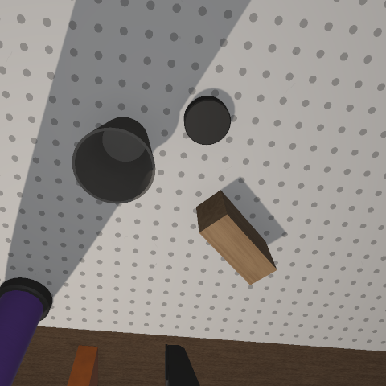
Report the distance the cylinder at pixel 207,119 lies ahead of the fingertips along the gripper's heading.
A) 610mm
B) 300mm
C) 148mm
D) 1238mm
B)

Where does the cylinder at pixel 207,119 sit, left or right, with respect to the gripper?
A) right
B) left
A)

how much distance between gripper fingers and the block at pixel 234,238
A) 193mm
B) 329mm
B)

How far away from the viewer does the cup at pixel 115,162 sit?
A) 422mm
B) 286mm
A)

